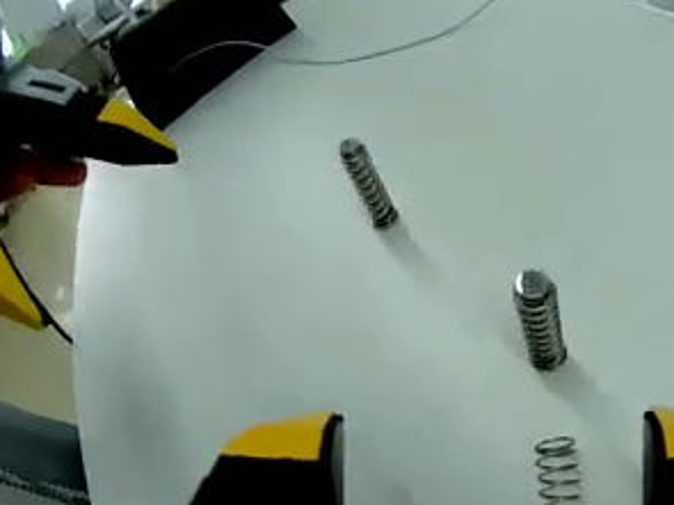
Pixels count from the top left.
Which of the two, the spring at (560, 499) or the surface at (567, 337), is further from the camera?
surface at (567, 337)
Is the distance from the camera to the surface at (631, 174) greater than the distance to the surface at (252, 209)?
no
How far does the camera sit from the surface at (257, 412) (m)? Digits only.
0.240
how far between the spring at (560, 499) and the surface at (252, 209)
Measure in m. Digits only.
0.275
